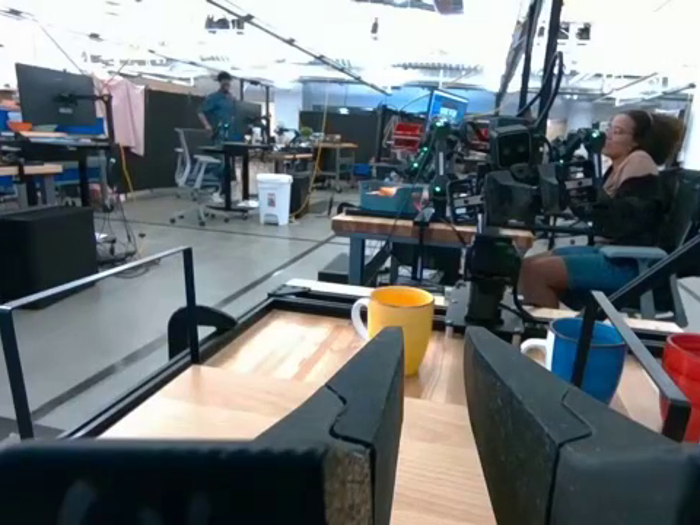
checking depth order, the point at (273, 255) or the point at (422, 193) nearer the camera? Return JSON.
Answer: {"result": "point at (422, 193)"}
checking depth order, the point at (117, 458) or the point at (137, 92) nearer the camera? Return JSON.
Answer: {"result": "point at (117, 458)"}
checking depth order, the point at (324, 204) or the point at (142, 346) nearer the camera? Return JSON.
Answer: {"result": "point at (142, 346)"}
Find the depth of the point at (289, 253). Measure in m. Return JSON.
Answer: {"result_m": 4.57}
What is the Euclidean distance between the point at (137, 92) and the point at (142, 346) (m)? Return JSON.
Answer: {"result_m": 3.49}
